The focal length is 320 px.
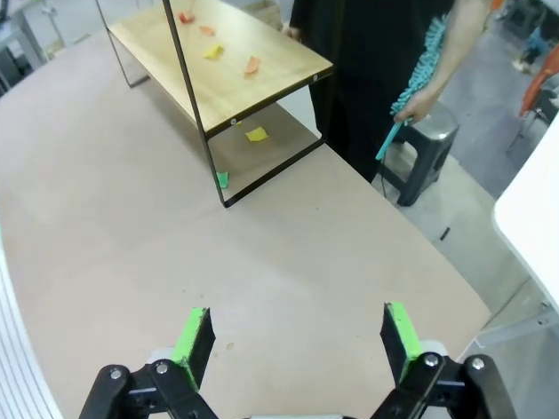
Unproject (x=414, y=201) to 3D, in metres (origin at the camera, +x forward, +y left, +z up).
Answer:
(1.444, -0.646, 0.038)

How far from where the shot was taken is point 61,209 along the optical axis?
0.48 metres

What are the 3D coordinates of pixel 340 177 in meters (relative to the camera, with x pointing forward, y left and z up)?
(0.502, -0.097, 0.052)

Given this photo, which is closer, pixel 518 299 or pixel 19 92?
pixel 19 92

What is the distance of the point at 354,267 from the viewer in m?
0.43

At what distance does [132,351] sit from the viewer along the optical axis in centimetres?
37.3

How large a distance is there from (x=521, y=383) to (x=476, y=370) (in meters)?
1.58

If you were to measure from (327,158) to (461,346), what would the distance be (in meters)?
0.36

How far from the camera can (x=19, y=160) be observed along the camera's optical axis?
546 mm

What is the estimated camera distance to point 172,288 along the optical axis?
0.42 m

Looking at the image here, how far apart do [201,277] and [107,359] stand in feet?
0.60

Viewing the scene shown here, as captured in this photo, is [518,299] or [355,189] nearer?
[355,189]

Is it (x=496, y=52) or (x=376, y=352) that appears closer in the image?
(x=376, y=352)

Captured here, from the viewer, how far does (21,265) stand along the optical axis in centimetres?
42.9

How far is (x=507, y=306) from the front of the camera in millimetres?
1155

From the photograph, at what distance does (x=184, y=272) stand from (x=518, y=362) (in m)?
1.49

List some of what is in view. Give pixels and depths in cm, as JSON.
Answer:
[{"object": "fluffy teal duster", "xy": [427, 53], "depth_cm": 59.9}]

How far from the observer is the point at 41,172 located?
1.723 feet
